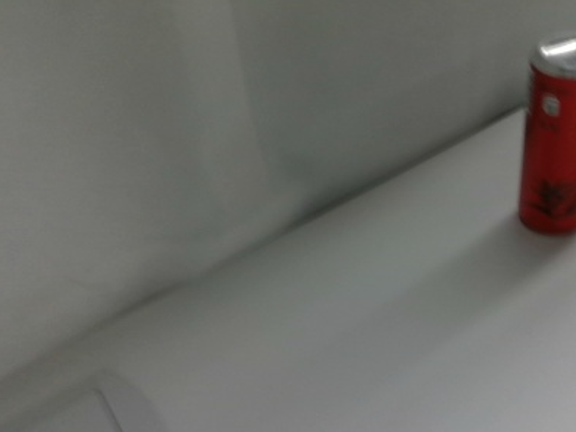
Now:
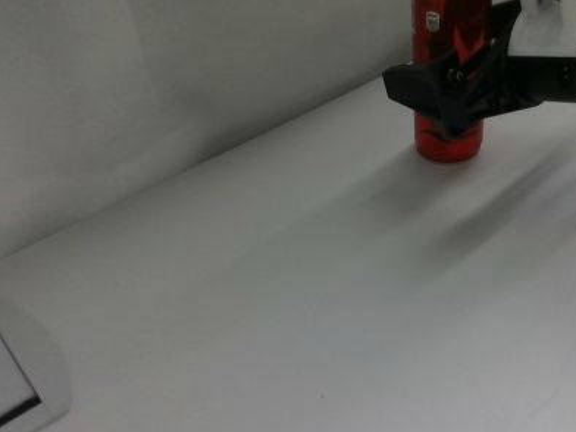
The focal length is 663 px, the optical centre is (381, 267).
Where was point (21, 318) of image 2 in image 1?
[128, 391]
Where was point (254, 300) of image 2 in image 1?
[356, 385]
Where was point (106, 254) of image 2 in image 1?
[208, 326]
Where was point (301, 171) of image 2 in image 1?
[398, 239]
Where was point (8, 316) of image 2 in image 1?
[116, 389]
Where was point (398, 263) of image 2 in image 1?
[503, 352]
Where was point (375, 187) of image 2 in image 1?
[475, 261]
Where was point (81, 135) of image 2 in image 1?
[185, 207]
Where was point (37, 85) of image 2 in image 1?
[147, 166]
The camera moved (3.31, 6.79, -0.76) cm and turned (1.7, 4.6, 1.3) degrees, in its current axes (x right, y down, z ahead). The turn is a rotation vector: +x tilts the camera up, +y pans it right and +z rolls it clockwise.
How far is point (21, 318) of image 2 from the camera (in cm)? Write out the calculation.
In image 1: (128, 391)
Lens distortion: small
Corrected for the turn = (128, 391) rotated by (-1.7, -4.6, -1.3) degrees = (66, 423)
Disparity in y = 423 − 318 = 105 px
Pixels from centre = 423 − 267 = 156 px
Depth = (focal length × move down − pixels from centre × move ahead) ÷ disparity = (663 × 6.79 − 156 × (-0.76)) ÷ 105 = (4501.77 − (-118.56)) ÷ 105 = 4620.33 ÷ 105 = 44.0 cm
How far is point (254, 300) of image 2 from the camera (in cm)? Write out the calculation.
In image 1: (356, 385)
Lens distortion: small
Corrected for the turn = (356, 385) rotated by (-1.7, -4.6, -1.3) degrees = (305, 407)
Disparity in y = 407 − 300 = 107 px
Pixels from centre = 407 − 267 = 140 px
Depth = (focal length × move down − pixels from centre × move ahead) ÷ disparity = (663 × 6.79 − 140 × (-0.76)) ÷ 107 = (4501.77 − (-106.4)) ÷ 107 = 4608.17 ÷ 107 = 43.1 cm
